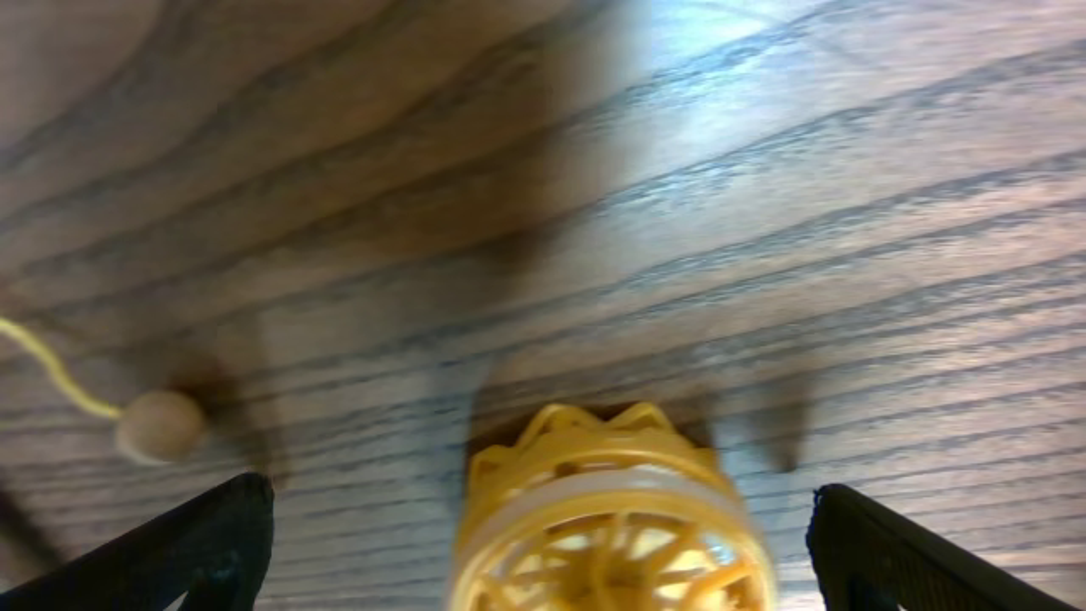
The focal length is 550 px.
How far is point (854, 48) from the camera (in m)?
0.075
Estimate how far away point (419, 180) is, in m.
0.081
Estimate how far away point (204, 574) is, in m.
0.077
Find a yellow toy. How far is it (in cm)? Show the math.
Location: (608, 528)
Edge pixels: (467, 507), (742, 507)
Span in the image = 742 - 467 = 275 px
True span ≈ 4.3 cm
Depth = focal length · true span / span in the image = 550 · 4.3 / 275 = 8.6 cm
